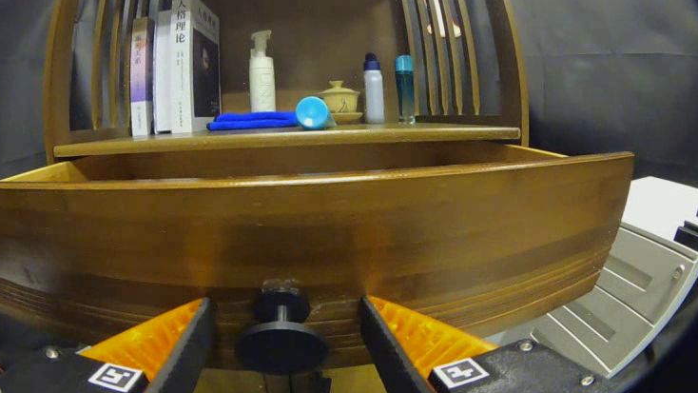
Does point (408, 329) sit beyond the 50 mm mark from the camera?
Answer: yes
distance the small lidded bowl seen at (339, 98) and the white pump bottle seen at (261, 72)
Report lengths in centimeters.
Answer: 14.0 cm
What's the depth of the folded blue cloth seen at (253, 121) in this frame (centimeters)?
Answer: 43.9 cm
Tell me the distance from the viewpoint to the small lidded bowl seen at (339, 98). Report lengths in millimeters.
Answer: 482 mm
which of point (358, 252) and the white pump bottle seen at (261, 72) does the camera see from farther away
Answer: the white pump bottle seen at (261, 72)
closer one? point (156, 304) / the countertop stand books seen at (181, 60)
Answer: point (156, 304)
